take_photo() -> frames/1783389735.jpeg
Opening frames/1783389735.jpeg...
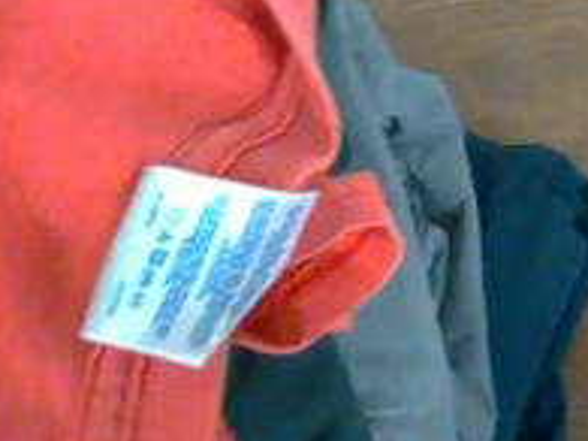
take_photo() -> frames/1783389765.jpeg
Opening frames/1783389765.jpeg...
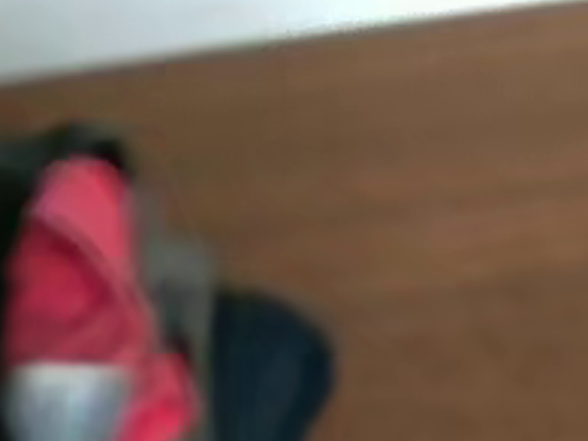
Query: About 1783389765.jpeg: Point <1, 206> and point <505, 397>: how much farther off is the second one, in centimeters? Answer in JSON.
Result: {"estimate_cm": 8.5}
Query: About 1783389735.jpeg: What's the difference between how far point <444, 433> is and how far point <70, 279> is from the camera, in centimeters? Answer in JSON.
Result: {"estimate_cm": 7.8}
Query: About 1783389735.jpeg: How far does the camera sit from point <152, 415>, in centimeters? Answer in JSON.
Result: {"estimate_cm": 17.9}
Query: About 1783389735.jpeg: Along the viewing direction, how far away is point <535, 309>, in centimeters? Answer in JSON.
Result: {"estimate_cm": 29.4}
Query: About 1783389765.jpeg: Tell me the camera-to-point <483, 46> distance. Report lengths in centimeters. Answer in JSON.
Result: {"estimate_cm": 49.1}
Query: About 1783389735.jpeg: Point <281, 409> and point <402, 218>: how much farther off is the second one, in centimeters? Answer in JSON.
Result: {"estimate_cm": 4.1}
